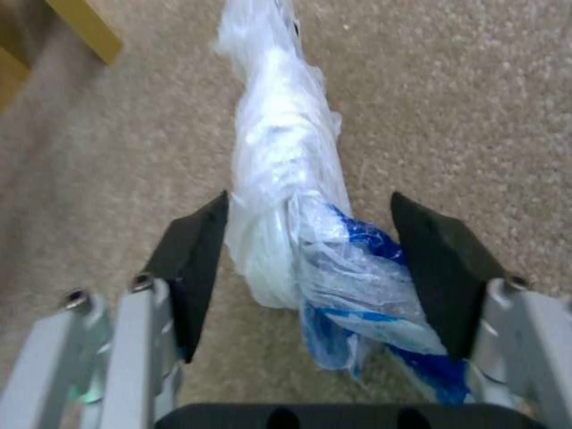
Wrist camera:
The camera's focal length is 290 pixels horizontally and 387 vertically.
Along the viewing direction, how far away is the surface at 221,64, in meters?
0.28
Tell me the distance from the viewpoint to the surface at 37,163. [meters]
0.33
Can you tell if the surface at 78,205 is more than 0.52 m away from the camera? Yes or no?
No.
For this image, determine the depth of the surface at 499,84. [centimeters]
18
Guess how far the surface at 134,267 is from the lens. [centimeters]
25
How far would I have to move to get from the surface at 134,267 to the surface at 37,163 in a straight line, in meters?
0.19
